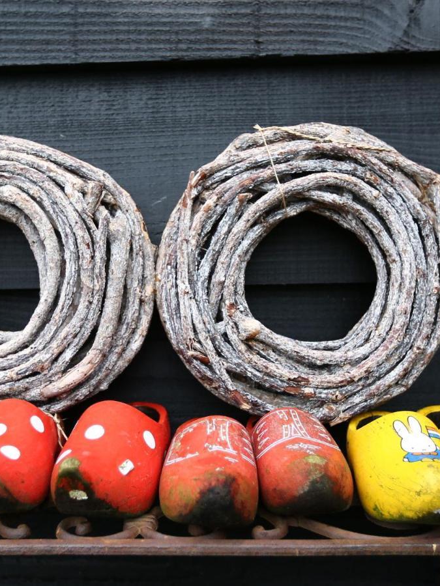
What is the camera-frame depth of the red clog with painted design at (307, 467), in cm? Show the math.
Edges: (297, 408), (297, 515)
Real span across the view ~ 13.1 cm
Apparent span = 515 - 408 = 107 px
Focal length ~ 550 px
Depth = focal length * real span / apparent span = 550 * 13.1 / 107 = 67.3 cm
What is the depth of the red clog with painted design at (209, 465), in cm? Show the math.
Edges: (208, 415), (208, 529)
Real span across the view ~ 13.4 cm
Apparent span = 529 - 415 = 114 px
Depth = focal length * real span / apparent span = 550 * 13.4 / 114 = 64.6 cm
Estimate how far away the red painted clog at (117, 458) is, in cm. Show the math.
Edges: (55, 462), (163, 461)
Real span across the view ~ 13.5 cm
Apparent span = sqrt((163 - 55)**2 + (462 - 461)**2) = 108 px
Depth = focal length * real span / apparent span = 550 * 13.5 / 108 = 68.8 cm
